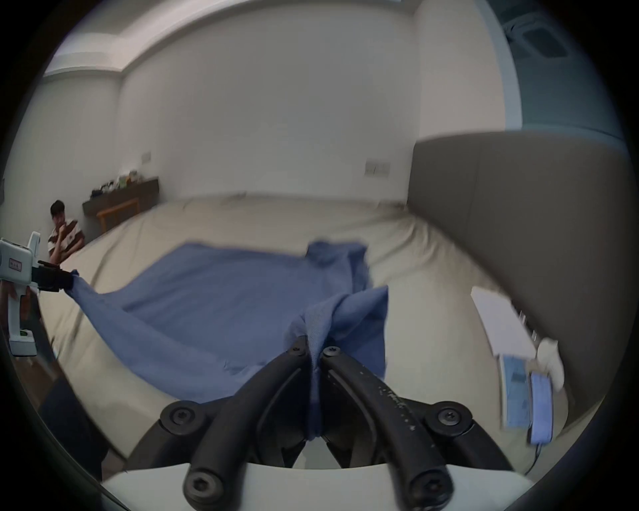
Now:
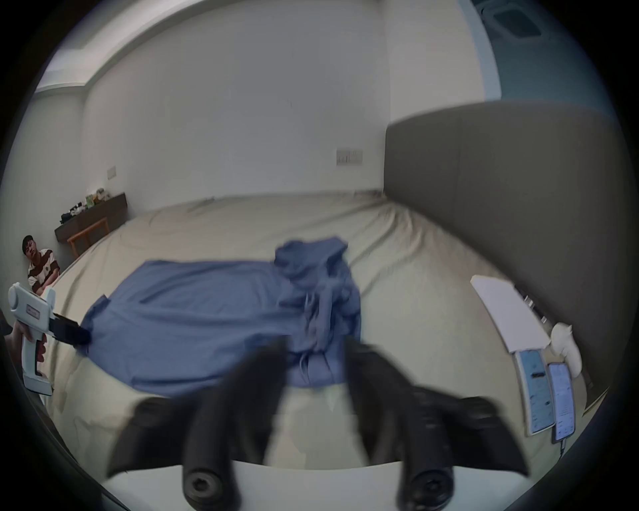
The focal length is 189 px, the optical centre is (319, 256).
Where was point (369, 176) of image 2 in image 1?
[395, 188]
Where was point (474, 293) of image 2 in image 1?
[471, 302]
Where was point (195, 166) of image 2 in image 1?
[230, 161]
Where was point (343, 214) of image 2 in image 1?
[366, 222]
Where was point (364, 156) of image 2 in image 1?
[391, 169]
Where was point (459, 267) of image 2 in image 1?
[464, 280]
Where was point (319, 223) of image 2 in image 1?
[344, 227]
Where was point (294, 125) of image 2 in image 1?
[327, 134]
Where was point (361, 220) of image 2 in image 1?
[382, 229]
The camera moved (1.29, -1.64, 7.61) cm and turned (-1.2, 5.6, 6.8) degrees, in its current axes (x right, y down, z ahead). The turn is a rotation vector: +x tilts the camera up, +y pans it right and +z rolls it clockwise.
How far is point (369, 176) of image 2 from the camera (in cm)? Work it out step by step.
In image 1: (395, 188)
Lens distortion: too large to triangulate
Depth ≈ 122.8 cm
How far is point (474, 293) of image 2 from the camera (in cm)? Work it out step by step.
In image 1: (471, 302)
Lens distortion: too large to triangulate
Depth ≈ 31.7 cm
